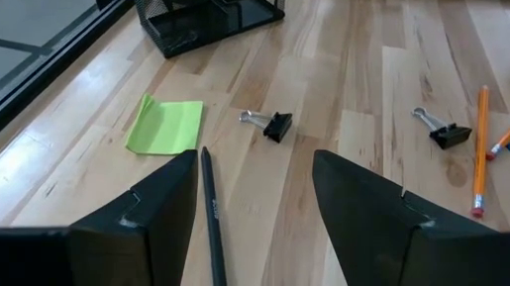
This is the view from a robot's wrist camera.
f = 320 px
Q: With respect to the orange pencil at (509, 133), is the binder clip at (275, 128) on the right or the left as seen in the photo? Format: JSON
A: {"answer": "left"}
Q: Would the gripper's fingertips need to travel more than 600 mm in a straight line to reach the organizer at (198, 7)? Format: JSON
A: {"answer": false}
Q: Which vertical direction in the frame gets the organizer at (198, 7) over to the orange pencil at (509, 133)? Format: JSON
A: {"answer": "down"}
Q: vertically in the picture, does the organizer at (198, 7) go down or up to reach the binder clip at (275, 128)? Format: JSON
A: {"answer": "down"}
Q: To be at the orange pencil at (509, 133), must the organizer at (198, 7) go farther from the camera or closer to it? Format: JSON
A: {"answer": "closer"}
